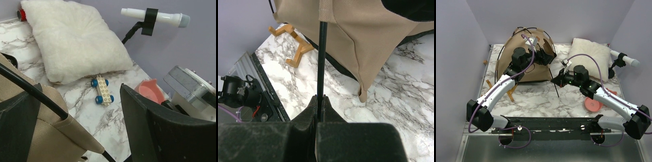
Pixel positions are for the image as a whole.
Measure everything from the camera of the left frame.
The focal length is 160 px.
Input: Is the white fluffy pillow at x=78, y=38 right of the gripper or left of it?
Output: left
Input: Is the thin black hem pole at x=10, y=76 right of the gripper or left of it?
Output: left
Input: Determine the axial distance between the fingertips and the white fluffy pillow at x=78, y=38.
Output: 33.6 cm
